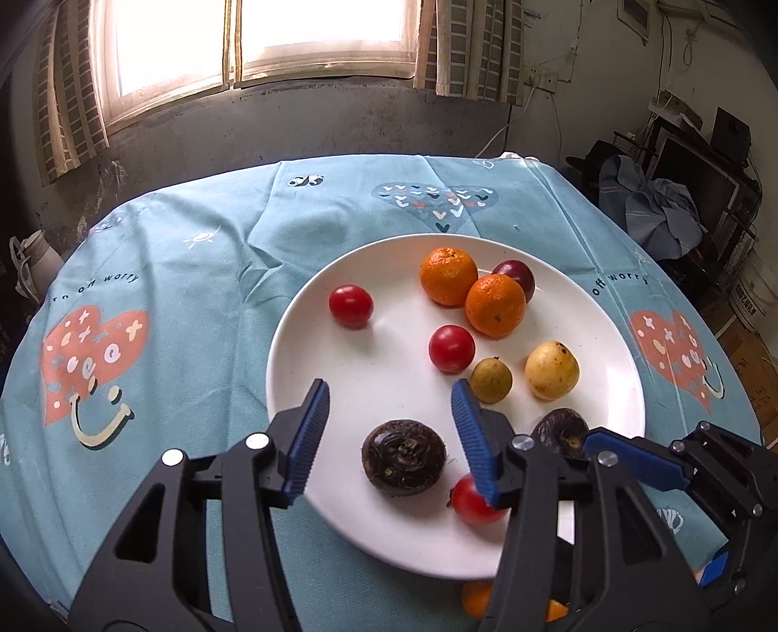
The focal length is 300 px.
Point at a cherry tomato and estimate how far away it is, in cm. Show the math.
Location: (351, 307)
Endpoints: (328, 307), (373, 307)
Apparent span = 373 - 328 = 45 px
Actual span ≈ 3.1 cm
Distance = focal length × actual span / apparent span = 300 × 3.1 / 45 = 20.7 cm
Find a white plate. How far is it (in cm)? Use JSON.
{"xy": [618, 341], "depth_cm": 18.5}
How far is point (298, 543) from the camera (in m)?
0.116
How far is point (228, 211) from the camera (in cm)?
31.8
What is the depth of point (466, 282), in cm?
21.5
